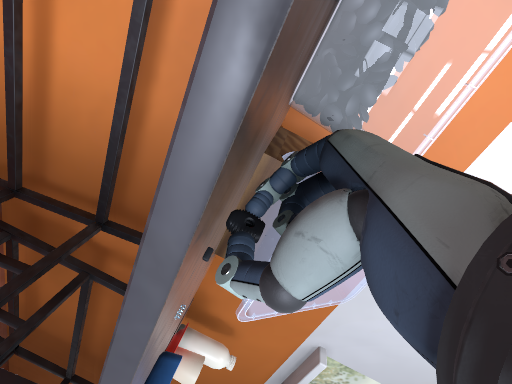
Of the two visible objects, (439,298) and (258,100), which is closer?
(439,298)

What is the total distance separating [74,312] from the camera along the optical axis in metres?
1.140

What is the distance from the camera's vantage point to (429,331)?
0.179 ft

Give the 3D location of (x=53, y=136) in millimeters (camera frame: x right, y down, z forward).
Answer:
(-581, -159, 777)

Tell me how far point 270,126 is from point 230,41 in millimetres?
154

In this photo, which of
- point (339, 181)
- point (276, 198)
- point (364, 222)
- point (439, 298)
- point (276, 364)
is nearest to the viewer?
point (439, 298)

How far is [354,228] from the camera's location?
0.253 feet

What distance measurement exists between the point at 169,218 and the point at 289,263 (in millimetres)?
43

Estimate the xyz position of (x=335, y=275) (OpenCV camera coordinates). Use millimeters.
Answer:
(24, 25, 81)

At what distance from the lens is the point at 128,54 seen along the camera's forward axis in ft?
1.699

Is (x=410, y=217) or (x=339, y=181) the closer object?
(x=410, y=217)

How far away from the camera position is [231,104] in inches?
2.84

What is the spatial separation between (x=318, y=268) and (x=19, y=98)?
0.818 m

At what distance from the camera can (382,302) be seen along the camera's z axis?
0.066 metres

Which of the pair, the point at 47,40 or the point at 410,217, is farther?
the point at 47,40

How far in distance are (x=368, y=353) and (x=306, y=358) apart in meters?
0.212

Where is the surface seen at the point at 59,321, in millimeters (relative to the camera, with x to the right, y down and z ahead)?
(-867, 571, 1195)

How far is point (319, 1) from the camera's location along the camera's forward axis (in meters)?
0.111

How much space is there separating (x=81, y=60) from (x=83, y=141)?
21.4cm

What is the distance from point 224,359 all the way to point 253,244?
2.822 ft

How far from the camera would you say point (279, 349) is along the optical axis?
96.7 cm

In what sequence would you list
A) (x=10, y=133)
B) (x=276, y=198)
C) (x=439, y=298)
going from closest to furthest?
(x=439, y=298)
(x=276, y=198)
(x=10, y=133)

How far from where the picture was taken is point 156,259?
103 millimetres
